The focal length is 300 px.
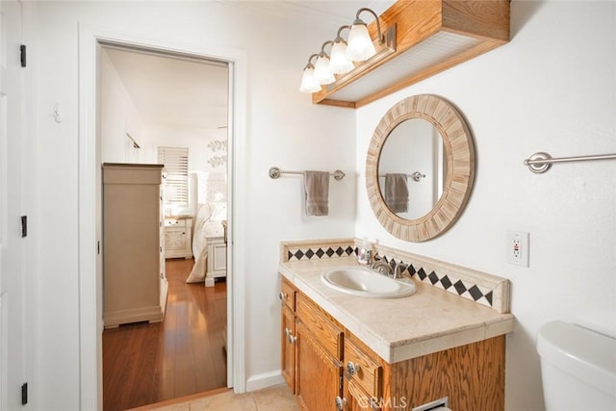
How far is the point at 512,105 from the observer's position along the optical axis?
1191 mm

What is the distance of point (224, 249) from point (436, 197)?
3.27m

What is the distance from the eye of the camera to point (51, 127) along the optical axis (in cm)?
155

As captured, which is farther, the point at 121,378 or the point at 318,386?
the point at 121,378

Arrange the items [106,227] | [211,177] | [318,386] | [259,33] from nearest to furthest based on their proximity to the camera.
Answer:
[318,386] < [259,33] < [106,227] < [211,177]

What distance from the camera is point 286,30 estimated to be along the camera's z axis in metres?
2.02

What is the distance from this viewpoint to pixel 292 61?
2.05 meters

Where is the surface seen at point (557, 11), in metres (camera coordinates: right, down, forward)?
(0.87, -0.67, 1.06)

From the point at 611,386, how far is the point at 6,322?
83.8 inches

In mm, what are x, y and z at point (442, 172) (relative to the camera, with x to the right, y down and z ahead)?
(650, -158, 1475)

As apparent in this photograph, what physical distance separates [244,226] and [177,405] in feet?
3.74

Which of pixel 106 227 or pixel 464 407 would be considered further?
pixel 106 227

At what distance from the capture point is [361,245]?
83.5 inches

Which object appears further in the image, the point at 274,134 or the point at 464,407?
the point at 274,134

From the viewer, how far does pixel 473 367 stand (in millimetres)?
1140

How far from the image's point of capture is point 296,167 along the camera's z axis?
6.78 feet

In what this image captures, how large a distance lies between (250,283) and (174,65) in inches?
90.8

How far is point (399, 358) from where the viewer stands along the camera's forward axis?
975 mm

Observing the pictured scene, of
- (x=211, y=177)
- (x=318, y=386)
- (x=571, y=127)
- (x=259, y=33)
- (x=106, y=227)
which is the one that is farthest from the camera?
(x=211, y=177)

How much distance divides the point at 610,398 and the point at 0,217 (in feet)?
7.12

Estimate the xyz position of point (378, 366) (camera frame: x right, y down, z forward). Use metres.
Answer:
(0.24, 0.55, 1.04)

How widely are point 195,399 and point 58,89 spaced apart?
1.92 m

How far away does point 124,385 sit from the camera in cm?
204
